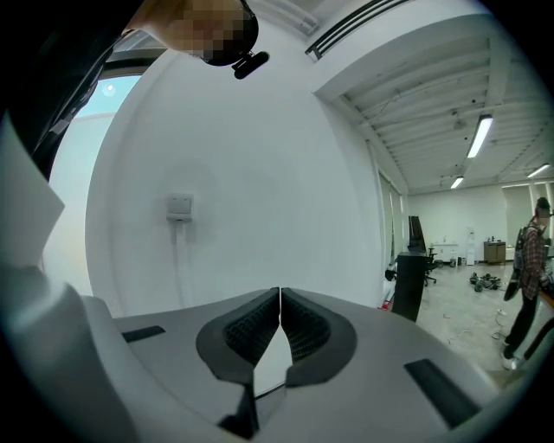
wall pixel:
(260, 155)
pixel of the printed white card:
Not in view.
